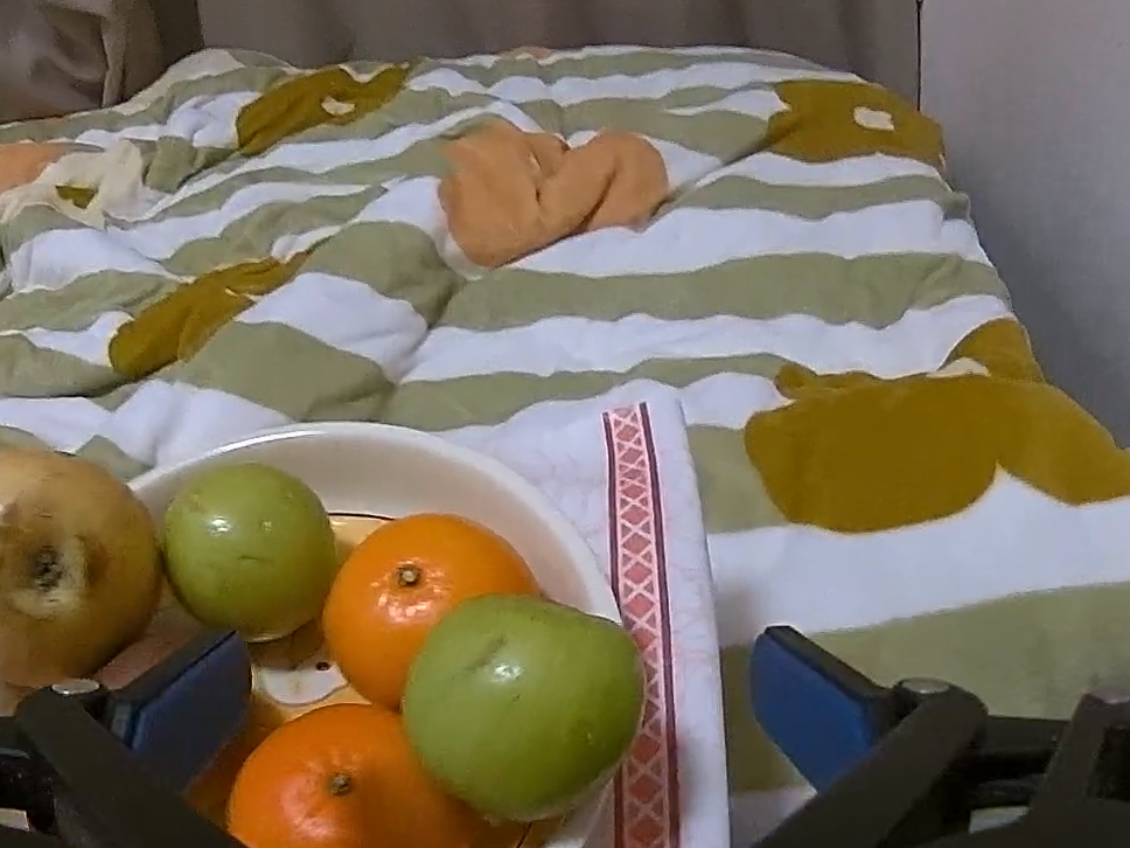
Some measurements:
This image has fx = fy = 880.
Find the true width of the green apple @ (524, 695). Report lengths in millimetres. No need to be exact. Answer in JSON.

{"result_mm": 49}

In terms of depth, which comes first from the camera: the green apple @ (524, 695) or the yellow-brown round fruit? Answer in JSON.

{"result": "green apple"}

